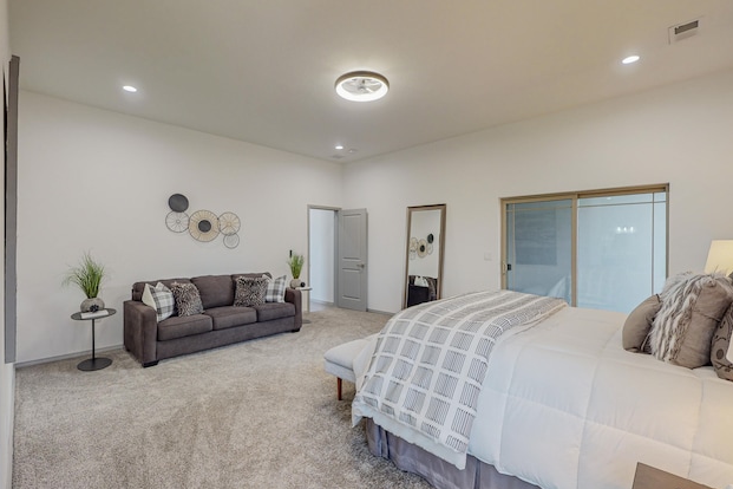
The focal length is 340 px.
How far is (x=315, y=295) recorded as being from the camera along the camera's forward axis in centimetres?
768

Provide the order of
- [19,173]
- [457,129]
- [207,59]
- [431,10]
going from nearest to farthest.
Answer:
[431,10] < [207,59] < [19,173] < [457,129]

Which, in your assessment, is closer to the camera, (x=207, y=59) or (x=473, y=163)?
(x=207, y=59)

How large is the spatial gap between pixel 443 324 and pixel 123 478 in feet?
6.65

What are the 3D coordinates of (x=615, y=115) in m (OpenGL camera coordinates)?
(2.88, 1.49, -3.82)

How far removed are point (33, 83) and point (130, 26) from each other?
6.14 feet

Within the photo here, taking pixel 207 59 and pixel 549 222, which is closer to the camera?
pixel 207 59

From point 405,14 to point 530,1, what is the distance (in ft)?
2.80

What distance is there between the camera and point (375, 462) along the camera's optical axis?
2055 mm

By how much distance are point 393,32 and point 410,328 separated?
2.25m

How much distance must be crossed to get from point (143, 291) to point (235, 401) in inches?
85.0

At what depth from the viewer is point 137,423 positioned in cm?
250

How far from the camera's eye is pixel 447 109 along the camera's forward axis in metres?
4.12

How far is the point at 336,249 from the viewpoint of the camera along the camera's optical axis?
7.07m

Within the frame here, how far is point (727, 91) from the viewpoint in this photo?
10.5ft

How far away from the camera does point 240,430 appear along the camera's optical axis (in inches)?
94.3

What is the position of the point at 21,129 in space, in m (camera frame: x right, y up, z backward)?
(-3.70, 1.24, -3.65)

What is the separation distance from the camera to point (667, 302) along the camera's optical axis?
64.1 inches

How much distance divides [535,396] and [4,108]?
8.49ft

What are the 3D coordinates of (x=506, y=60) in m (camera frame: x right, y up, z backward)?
(1.27, 1.66, -3.00)

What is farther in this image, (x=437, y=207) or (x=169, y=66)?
(x=437, y=207)

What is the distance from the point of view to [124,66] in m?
3.16

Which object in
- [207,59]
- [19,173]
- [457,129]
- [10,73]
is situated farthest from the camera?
[457,129]
